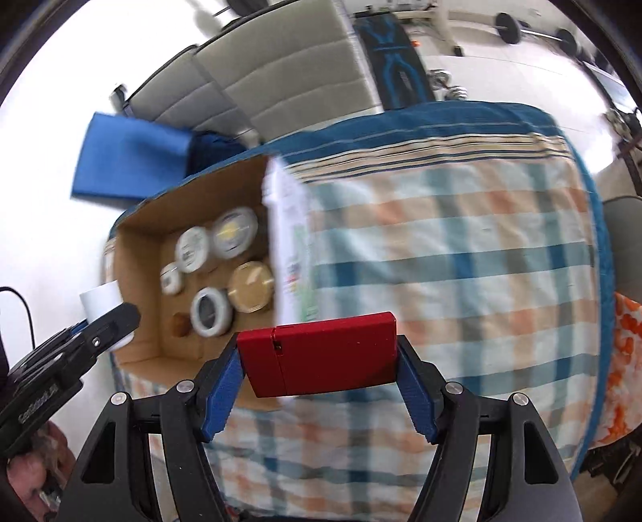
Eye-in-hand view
(1) What is the direct line distance between the box seen at [137, 257] and the checked bedspread seen at [462, 273]?
A) 51.6cm
B) 222.3cm
C) 84.0cm
D) 136.6cm
Solution: A
(2) What depth does the camera see the box seen at [137, 257] at?
A) 36.9cm
B) 20.8cm
Solution: A
(3) What depth does the camera see the flat red case seen at [321, 355] at?
A) 45.2cm
B) 21.3cm
C) 4.7cm
D) 10.0cm
Solution: D
(4) How far from the camera would you say the surface at [230, 220] is?
A) 19.7cm
B) 29.8cm
Solution: B
(5) Find the distance between the checked bedspread seen at [462, 273] and the camera.
A) 36.1cm
B) 25.1cm
Solution: B
(6) What's the 3D distance the flat red case seen at [321, 355] to the surface at [378, 271]?
A) 30.5cm
B) 20.4cm
Solution: B
